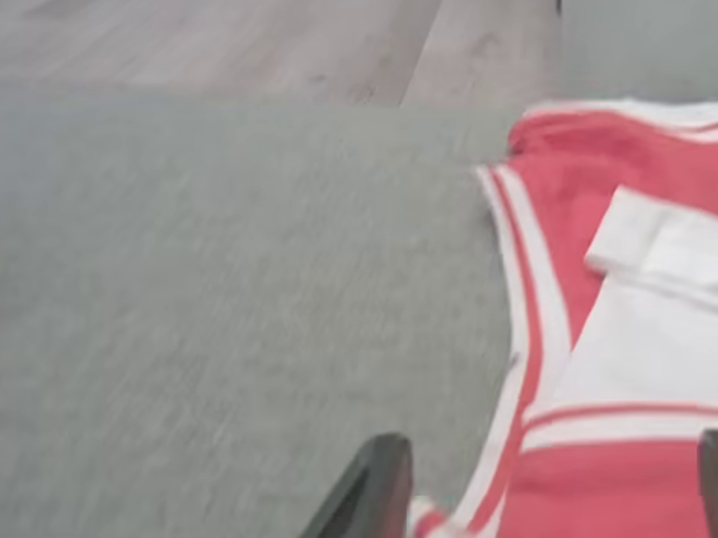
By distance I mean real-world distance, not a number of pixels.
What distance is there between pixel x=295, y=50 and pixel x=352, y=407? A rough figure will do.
Around 133 cm

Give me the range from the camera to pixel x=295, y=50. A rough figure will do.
Around 144 cm

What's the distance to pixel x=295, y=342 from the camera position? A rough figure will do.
Around 19 cm

